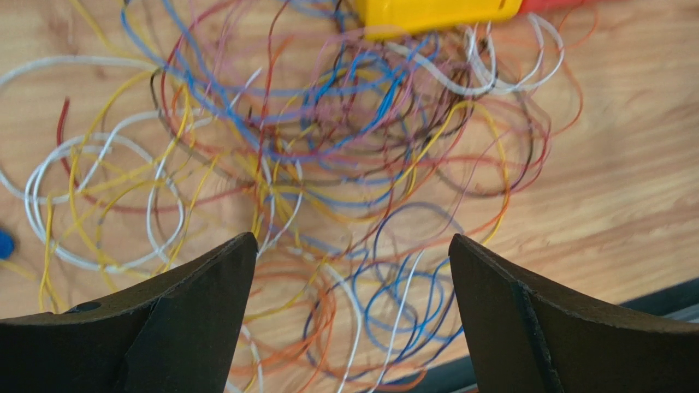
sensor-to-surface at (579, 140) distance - 0.31 metres
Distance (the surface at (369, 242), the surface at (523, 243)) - 0.14 metres
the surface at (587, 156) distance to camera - 0.31 metres
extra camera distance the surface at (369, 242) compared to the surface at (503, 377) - 0.17 metres
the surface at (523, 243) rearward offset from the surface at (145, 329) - 0.23 metres
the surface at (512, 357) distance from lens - 0.09 metres
